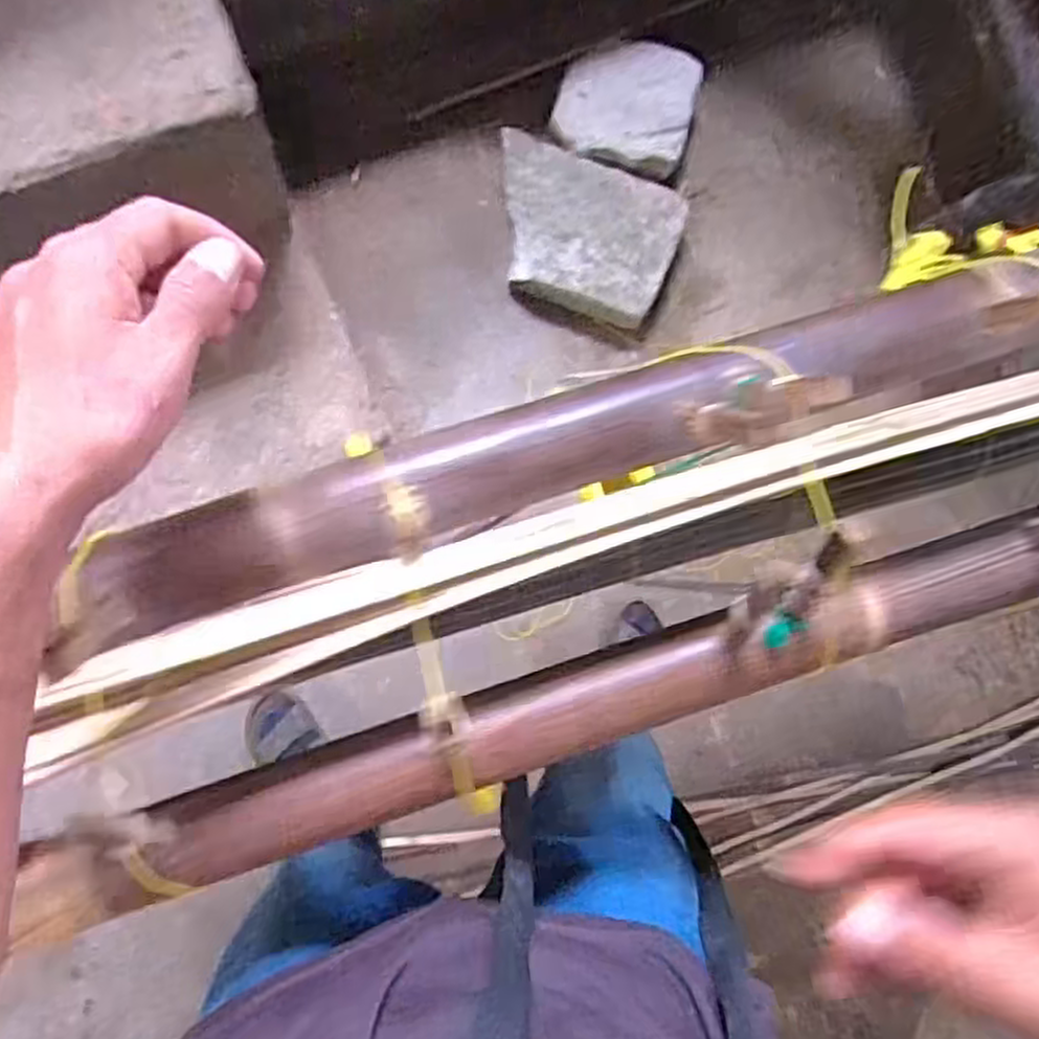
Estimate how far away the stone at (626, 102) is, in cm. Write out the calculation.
Opposite edges: (559, 84), (692, 124)
Real size ≈ 20.2 cm
Apparent size = √((692 − 559)² + (124 − 84)²) = 139 px
Focal length ≈ 810 px
Distance from the camera = focal length × real size ÷ apparent size = 810 × 20.2 ÷ 139 = 117.7 cm
